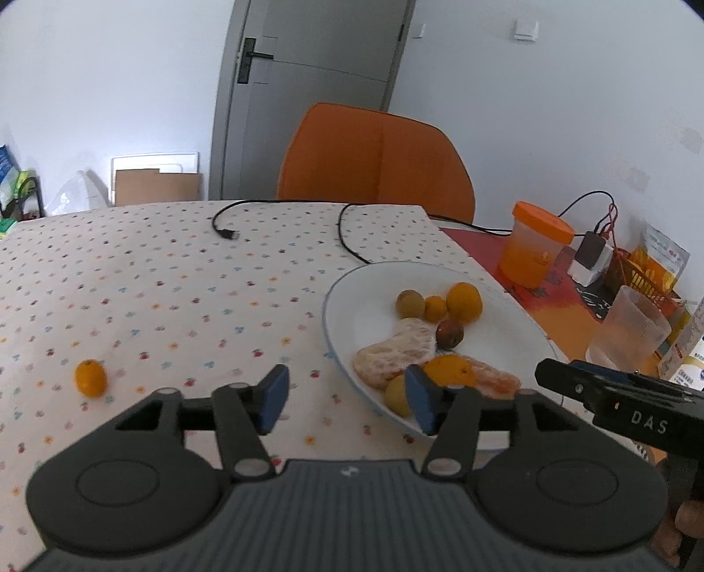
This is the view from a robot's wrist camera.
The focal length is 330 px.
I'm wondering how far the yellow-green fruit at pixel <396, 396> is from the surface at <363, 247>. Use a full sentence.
A string stretched from the surface at <363, 247> to the yellow-green fruit at pixel <396, 396> would measure 24.4 centimetres.
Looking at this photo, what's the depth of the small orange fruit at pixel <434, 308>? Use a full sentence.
From where the picture was taken, the small orange fruit at pixel <434, 308> is about 29.2 centimetres away.
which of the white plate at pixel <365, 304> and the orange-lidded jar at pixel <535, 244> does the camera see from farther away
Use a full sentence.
Between the white plate at pixel <365, 304> and the orange-lidded jar at pixel <535, 244>, the object deeper in the scene is the orange-lidded jar.
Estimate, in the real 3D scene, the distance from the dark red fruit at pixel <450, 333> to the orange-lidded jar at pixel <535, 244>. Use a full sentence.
The orange-lidded jar at pixel <535, 244> lies at a distance from the dark red fruit at pixel <450, 333> of about 24.5 centimetres.
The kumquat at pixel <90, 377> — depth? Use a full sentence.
The kumquat at pixel <90, 377> appears at a camera distance of 15.8 centimetres.
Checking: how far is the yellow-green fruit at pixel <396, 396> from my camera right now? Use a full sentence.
The yellow-green fruit at pixel <396, 396> lies at roughly 19.7 centimetres from the camera.
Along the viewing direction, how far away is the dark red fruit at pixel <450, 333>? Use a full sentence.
The camera sees the dark red fruit at pixel <450, 333> at a depth of 26.4 centimetres.
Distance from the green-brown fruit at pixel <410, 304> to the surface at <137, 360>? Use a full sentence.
The vector from the surface at <137, 360> to the green-brown fruit at pixel <410, 304> has a length of 23.1 centimetres.
